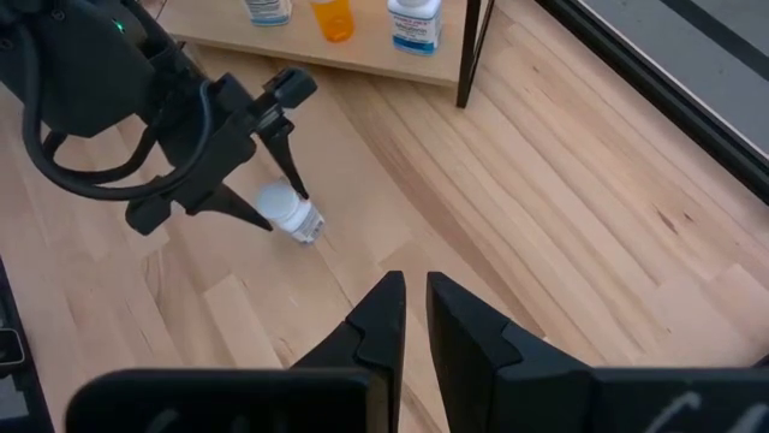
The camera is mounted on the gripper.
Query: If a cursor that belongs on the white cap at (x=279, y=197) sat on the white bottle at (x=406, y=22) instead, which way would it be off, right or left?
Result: Right.
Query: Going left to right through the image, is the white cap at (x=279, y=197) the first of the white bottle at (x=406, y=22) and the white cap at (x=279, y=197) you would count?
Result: Yes.
